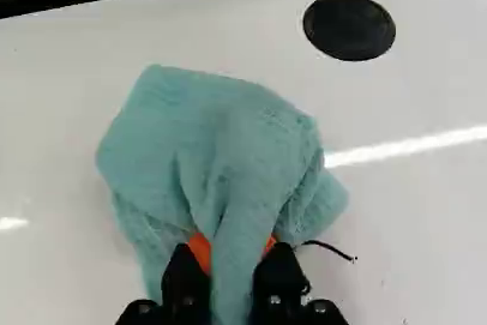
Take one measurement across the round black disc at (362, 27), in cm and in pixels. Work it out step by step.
Actual span ≈ 8.9 cm
Opposite edges: (304, 27), (394, 27)
Apparent span = 394 - 304 = 90 px
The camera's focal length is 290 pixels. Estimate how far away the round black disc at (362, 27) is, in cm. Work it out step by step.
Distance = focal length * actual span / apparent span = 290 * 8.9 / 90 = 28.7 cm
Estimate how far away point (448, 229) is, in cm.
21.5
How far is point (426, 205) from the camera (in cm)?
22.2
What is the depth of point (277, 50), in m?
0.28
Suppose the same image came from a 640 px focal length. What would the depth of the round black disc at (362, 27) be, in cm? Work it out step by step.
Distance = focal length * actual span / apparent span = 640 * 8.9 / 90 = 63.3 cm
